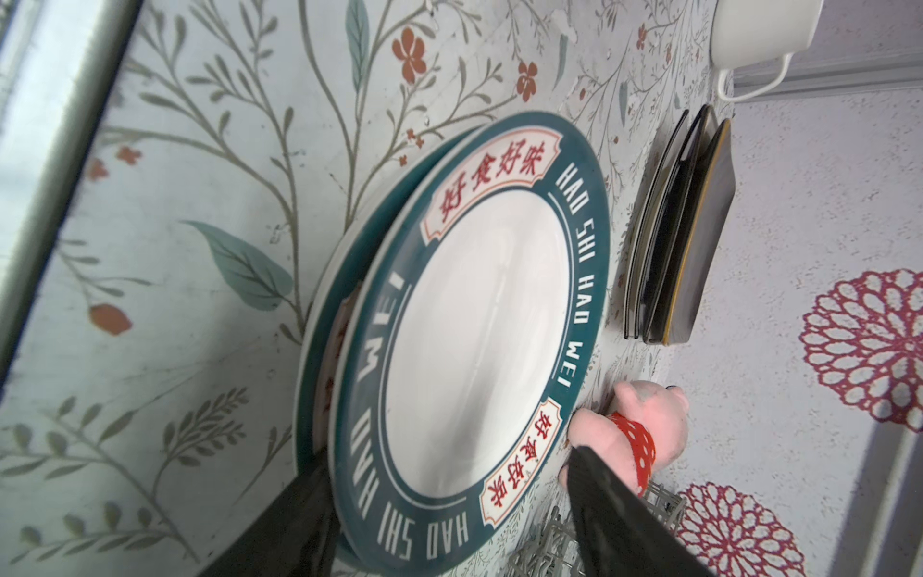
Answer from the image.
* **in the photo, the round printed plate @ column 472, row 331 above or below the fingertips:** above
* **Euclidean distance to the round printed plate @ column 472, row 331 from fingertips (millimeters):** 71
